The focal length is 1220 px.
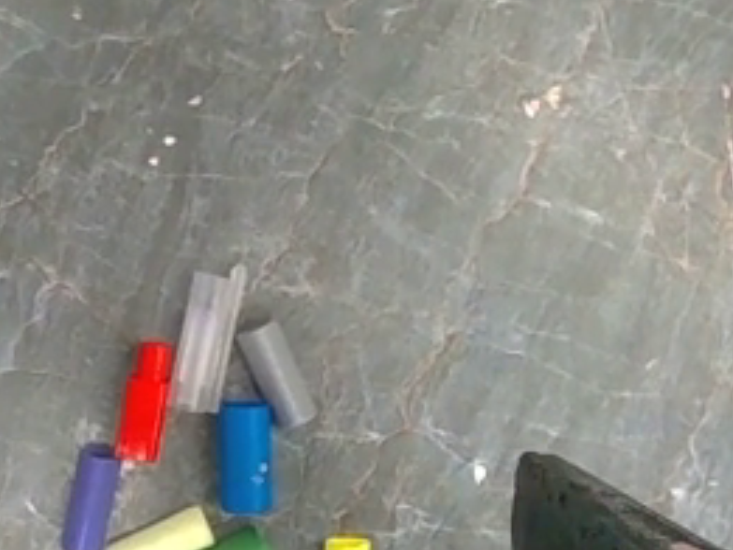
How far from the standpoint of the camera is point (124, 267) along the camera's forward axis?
347mm

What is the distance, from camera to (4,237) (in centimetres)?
34.2

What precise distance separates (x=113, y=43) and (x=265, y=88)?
0.045 m

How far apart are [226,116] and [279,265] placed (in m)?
0.046

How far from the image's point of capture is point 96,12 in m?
0.344

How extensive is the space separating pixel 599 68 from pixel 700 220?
53 mm

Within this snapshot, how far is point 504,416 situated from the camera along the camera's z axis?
364 mm

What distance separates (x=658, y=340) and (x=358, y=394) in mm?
88

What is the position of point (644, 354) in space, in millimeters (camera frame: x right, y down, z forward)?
(79, 24, 369)

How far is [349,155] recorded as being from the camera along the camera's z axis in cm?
35.5

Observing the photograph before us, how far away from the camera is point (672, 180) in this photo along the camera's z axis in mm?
369

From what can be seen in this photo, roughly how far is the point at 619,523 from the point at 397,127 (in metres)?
0.247

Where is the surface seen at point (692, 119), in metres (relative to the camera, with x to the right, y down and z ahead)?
(0.091, -0.044, 0.369)

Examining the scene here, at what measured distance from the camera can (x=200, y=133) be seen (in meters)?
0.349

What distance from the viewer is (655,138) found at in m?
0.368

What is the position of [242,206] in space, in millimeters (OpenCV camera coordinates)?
(-37, -20, 351)

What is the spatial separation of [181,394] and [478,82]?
0.123 metres

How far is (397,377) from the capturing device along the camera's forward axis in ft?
1.178
